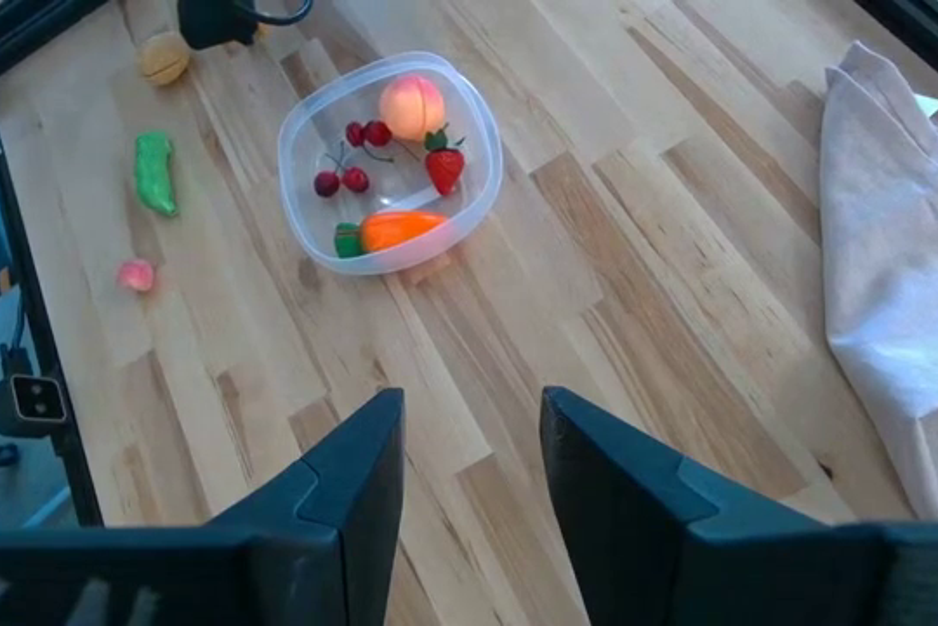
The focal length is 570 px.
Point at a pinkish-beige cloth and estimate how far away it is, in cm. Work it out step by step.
Position in the image: (898, 261)
Opposite edges: (895, 66), (895, 472)
Size in the image = 472 − 66 = 406 px
True size ≈ 27.5 cm
Distance = focal length × true size / size in the image = 570 × 27.5 / 406 = 38.6 cm
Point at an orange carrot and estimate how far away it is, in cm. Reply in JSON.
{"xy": [402, 226], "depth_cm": 44.1}
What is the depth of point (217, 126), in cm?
55.7
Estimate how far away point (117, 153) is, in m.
0.579
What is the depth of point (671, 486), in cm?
6.7
